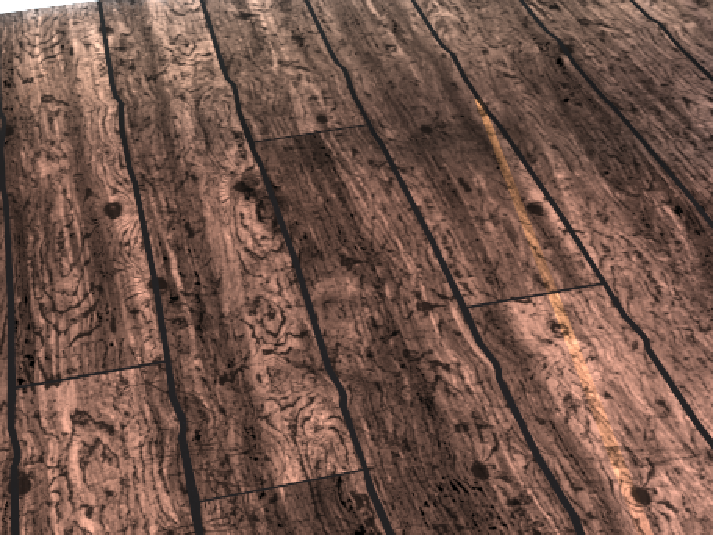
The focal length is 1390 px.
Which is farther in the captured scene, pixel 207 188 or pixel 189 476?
pixel 207 188

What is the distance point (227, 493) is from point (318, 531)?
0.13m

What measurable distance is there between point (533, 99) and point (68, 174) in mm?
833

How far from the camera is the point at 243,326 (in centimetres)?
198

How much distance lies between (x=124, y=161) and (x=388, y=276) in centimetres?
59

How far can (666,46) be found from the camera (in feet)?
8.70

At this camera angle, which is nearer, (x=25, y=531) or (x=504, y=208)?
(x=25, y=531)

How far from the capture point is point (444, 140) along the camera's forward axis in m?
2.40

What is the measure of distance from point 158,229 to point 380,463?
67 centimetres

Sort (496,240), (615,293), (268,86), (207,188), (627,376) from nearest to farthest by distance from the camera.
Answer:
1. (627,376)
2. (615,293)
3. (496,240)
4. (207,188)
5. (268,86)

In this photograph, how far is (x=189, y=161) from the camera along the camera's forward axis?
239 centimetres

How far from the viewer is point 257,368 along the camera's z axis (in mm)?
1895

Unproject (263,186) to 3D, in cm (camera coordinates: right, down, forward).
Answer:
(-15, -13, 230)

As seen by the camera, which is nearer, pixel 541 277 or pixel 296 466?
pixel 296 466

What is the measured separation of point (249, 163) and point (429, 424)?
0.76 m

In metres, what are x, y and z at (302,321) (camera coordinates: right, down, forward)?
(-0.08, 0.08, 1.98)

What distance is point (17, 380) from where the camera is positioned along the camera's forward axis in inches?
75.1

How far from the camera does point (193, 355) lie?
1.93 metres

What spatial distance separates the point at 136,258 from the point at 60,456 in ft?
1.47

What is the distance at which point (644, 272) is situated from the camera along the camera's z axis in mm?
2022

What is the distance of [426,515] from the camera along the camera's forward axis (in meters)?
1.64

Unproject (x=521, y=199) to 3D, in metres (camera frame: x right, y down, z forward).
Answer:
(0.26, -0.11, 2.21)

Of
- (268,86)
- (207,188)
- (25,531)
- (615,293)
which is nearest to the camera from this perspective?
(25,531)
